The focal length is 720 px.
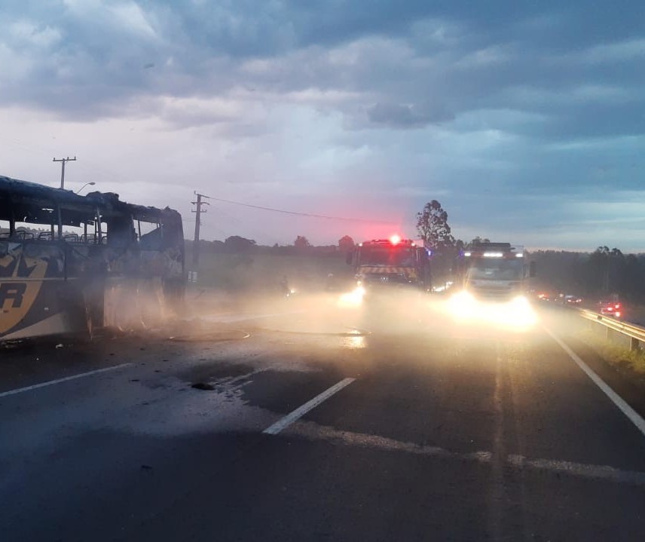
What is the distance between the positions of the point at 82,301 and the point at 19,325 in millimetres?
1884

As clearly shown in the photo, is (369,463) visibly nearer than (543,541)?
No

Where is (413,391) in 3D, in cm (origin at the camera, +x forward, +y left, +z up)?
(1102, -139, -185)

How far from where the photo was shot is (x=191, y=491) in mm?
6012

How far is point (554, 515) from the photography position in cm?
566

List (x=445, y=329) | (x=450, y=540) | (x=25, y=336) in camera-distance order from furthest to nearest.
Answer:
1. (x=445, y=329)
2. (x=25, y=336)
3. (x=450, y=540)

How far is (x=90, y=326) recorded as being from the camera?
1559 cm

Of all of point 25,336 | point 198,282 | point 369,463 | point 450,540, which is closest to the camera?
point 450,540

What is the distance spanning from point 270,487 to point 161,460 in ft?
4.25

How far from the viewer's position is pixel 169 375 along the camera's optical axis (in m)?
11.8

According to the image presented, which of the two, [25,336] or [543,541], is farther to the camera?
[25,336]

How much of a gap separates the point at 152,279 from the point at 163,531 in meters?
13.9

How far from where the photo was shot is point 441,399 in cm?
1041

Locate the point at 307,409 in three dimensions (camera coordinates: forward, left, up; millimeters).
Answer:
(9398, 202, -1812)

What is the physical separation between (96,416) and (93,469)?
2212 mm

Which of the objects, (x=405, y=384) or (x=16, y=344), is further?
(x=16, y=344)

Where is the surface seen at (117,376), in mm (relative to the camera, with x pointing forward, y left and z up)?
(11570, 3292, -1697)

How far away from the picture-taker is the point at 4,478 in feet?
20.5

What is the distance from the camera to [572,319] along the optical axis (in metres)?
28.8

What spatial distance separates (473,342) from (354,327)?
4454mm

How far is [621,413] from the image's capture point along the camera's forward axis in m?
9.73

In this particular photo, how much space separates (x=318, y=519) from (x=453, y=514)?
1.07m

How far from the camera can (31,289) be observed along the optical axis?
13.7 m
